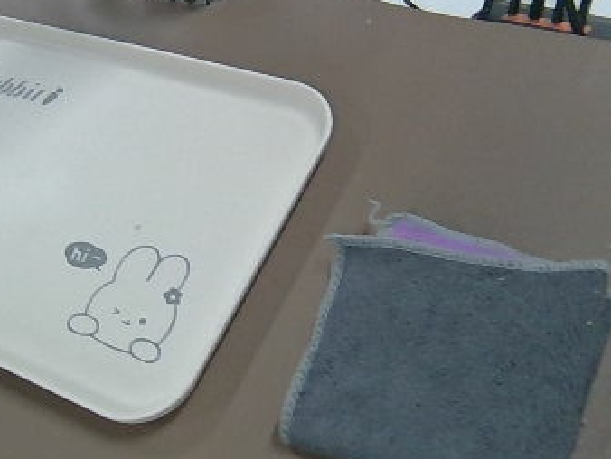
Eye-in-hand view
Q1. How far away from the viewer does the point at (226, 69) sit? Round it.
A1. 51 cm.

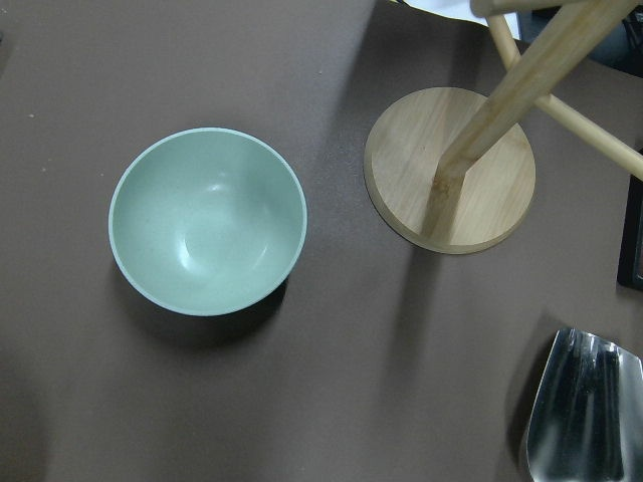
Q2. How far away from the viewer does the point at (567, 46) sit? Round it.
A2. 22 cm.

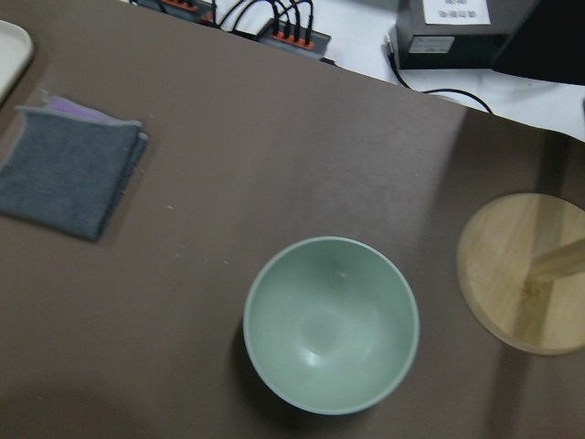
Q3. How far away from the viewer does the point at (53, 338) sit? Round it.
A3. 37 cm.

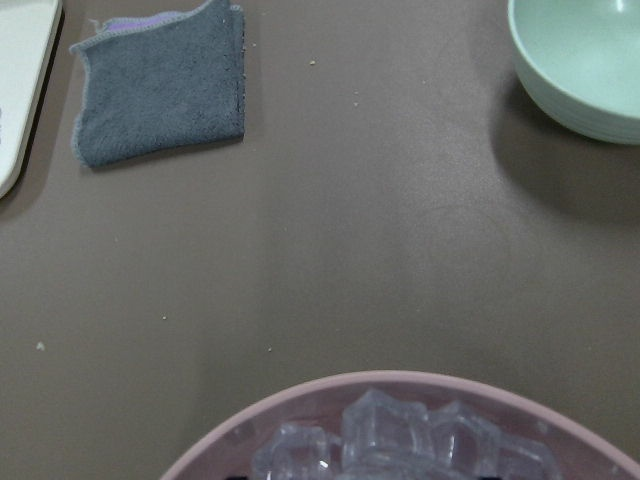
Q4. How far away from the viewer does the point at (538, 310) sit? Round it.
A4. 24 cm.

